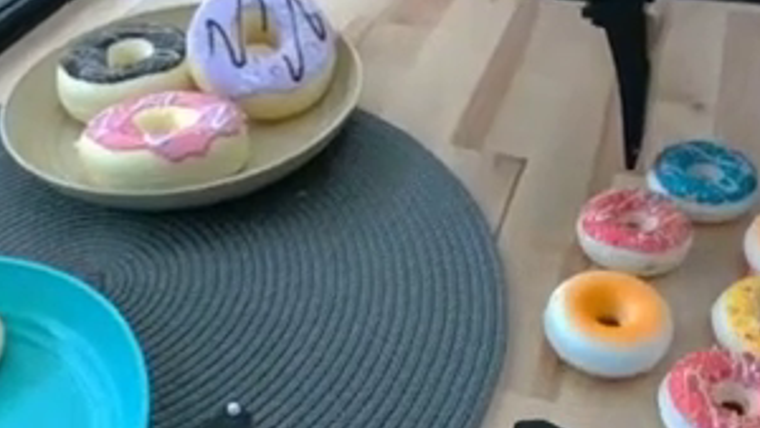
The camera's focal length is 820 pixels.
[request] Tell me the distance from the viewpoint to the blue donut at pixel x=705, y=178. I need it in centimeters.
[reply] around 37.6 cm
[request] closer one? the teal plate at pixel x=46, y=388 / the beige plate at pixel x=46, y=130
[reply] the teal plate
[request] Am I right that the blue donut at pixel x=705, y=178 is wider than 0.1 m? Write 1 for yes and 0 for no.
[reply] 0
